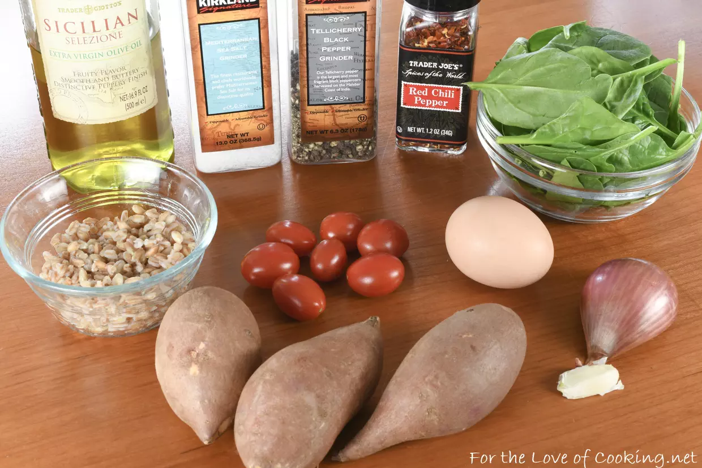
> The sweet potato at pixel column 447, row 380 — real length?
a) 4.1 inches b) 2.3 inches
a
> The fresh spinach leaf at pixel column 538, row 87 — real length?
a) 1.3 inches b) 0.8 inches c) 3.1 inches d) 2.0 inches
c
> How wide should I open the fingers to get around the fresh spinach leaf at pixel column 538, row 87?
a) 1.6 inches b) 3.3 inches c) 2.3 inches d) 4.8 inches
a
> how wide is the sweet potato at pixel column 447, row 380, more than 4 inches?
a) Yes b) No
b
